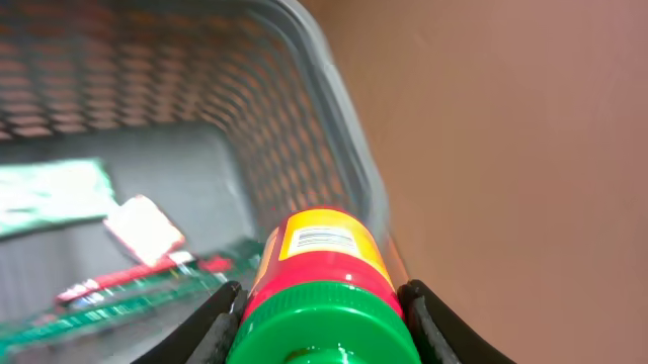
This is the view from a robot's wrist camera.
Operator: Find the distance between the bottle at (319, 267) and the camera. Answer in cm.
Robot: 7.5 cm
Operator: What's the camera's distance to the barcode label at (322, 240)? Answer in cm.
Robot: 9.2 cm
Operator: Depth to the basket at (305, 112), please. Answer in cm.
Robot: 37.2 cm
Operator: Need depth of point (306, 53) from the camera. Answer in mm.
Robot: 350 mm
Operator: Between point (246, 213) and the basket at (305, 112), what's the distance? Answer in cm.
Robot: 20.4 cm
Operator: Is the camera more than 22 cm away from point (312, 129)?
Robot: yes
